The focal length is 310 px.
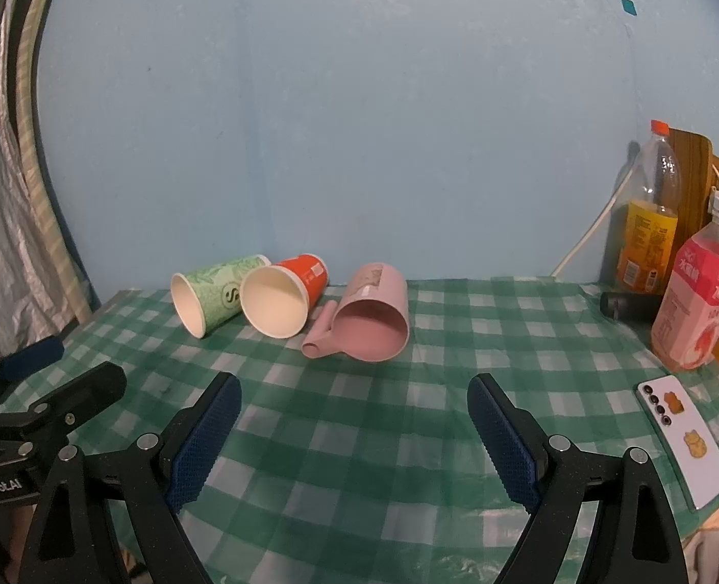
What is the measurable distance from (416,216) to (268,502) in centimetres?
36.4

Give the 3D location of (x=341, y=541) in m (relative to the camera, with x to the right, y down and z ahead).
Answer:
(-0.011, 0.160, 0.155)

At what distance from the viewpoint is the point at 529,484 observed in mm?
60

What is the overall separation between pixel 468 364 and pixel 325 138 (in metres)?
0.314

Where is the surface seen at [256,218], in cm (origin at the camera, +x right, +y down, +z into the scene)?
(-14.8, -10.6, 42.9)

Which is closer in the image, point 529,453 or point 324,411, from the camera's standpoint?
point 529,453

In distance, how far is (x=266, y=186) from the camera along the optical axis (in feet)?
1.326

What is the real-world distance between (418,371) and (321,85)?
0.351 meters

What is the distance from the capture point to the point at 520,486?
0.064m

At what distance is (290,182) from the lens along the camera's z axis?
399 millimetres

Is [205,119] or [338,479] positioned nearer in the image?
[338,479]

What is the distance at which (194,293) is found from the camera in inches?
12.77

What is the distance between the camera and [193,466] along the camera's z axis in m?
0.067

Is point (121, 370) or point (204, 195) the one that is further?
point (204, 195)

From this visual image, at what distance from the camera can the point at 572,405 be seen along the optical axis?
22.5 cm

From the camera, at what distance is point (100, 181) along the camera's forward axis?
0.416 meters

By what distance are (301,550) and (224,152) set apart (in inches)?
18.03
